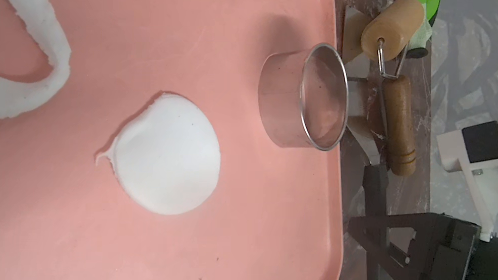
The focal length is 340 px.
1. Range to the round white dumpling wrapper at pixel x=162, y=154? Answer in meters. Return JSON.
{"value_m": 0.182}
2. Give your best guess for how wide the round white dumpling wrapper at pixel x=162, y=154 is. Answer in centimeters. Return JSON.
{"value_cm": 6.2}
